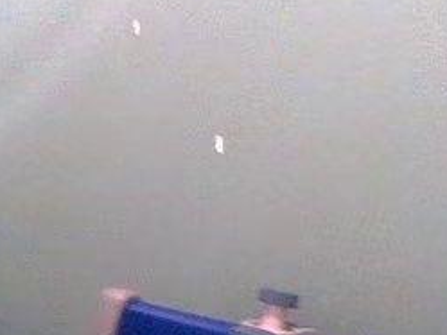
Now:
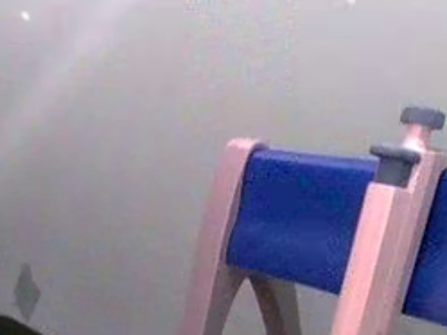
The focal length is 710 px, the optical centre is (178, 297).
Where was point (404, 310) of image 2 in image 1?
out of view
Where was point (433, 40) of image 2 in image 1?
[297, 193]
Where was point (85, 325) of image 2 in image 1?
out of view
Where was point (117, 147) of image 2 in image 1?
out of view
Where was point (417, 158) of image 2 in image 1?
out of view
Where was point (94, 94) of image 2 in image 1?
out of view
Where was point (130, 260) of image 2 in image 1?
out of view
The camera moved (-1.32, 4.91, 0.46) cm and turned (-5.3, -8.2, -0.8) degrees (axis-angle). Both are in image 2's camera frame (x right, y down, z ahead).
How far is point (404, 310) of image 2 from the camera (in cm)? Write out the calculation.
In image 1: out of view, so can't triangulate
Depth by eye ≈ 32.3 cm
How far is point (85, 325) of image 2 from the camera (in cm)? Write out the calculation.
In image 1: out of view, so can't triangulate
Depth by eye ≈ 80.3 cm
